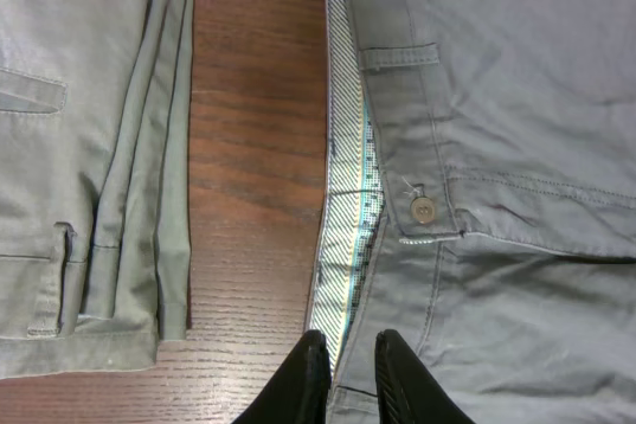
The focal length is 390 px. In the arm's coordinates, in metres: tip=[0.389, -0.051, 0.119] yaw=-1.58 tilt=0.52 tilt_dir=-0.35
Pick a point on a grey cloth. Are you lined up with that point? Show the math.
Grey cloth: pixel (82, 60)
Spot straight below the gripper: (308, 279)
Offset right in the image ≈ -0.109 m
Offset up in the image ≈ 0.108 m
Image right, in the arm's axes = (cos(yaw), sin(yaw)) = (cos(-1.58), sin(-1.58)) = (-0.009, -1.000)
Image up, in the arm's axes = (-sin(yaw), cos(yaw)) = (1.000, -0.009)
Move = offset right × image right + offset up × image up = -0.109 × (-0.009, -1.000) + 0.108 × (1.000, -0.009) = (0.109, 0.108) m
Target = tip + move = (0.389, -0.051) + (0.109, 0.108) = (0.498, 0.057) m
Distance to move = √(0.109² + 0.108²) = 0.153 m
Lined up (within 0.02 m)? 0.153 ≥ 0.02, so no
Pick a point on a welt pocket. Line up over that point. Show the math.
Welt pocket: pixel (8, 90)
Spot straight below the gripper: (308, 279)
Offset right in the image ≈ -0.140 m
Offset up in the image ≈ 0.093 m
Image right, in the arm's axes = (cos(yaw), sin(yaw)) = (cos(-1.58), sin(-1.58)) = (-0.009, -1.000)
Image up, in the arm's axes = (-sin(yaw), cos(yaw)) = (1.000, -0.009)
Move = offset right × image right + offset up × image up = -0.140 × (-0.009, -1.000) + 0.093 × (1.000, -0.009) = (0.094, 0.139) m
Target = tip + move = (0.389, -0.051) + (0.094, 0.139) = (0.483, 0.088) m
Distance to move = √(0.094² + 0.139²) = 0.168 m
Lined up before the move (within 0.02 m)? 0.168 ≥ 0.02, so no
